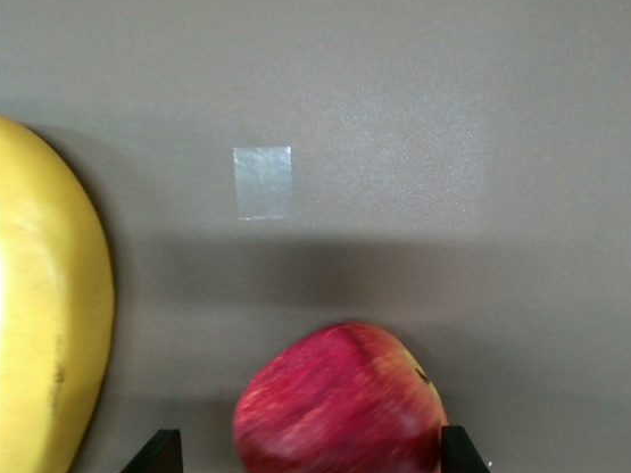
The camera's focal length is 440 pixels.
- Suppose the gripper picks items starting from the bottom of the frame and working up. Which of the apple or the banana does it pick second?
- the banana
- After the banana and the apple trade places, the banana ends up on which side of where it started in the image, left or right?
- right
- Sweeping a vertical line from the image's left edge toward its right, would it reach the banana before the apple?
- yes
